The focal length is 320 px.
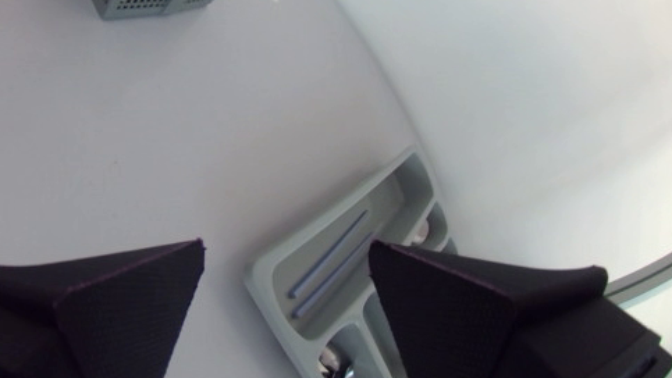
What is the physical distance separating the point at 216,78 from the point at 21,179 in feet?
0.67

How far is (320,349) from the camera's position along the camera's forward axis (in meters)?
0.23

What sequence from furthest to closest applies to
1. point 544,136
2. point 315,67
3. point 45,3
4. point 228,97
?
point 544,136
point 315,67
point 228,97
point 45,3

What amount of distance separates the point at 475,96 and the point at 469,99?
15 mm

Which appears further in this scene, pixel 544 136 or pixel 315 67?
pixel 544 136

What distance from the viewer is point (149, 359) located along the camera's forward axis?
0.192ft

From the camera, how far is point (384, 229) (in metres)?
0.42

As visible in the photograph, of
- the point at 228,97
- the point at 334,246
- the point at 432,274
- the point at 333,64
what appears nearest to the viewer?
the point at 432,274

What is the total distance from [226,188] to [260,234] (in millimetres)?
50

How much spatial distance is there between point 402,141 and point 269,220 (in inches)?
16.14

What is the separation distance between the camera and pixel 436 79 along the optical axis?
65.3 cm

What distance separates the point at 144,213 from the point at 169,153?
53mm

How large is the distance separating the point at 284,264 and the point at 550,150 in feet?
2.16

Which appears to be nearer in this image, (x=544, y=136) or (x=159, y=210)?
(x=159, y=210)

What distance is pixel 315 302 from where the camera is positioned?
0.28m

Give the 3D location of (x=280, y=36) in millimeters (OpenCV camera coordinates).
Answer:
(-72, -208, 392)

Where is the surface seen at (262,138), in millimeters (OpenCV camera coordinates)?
(-72, -50, 302)

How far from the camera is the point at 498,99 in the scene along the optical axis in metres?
0.61

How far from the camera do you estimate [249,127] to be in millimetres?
294

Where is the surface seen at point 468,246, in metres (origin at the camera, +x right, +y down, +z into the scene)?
(0.364, 0.160, 0.806)

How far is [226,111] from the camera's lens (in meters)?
0.28

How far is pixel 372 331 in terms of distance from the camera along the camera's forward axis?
319 millimetres

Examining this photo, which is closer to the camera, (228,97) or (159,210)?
(159,210)
